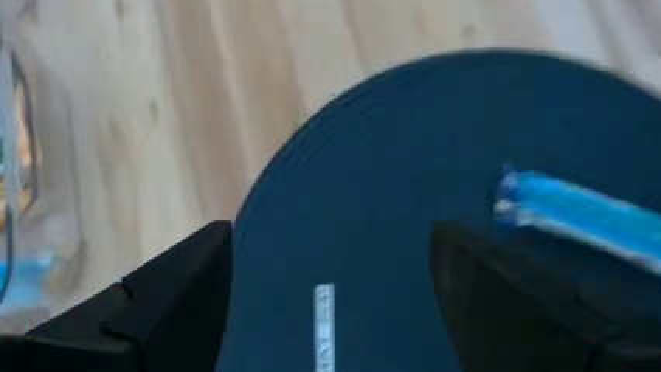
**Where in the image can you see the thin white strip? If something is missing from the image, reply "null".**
(323, 337)

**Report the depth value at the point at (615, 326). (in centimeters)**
7 cm

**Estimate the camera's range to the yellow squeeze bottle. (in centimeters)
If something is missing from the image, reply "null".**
null

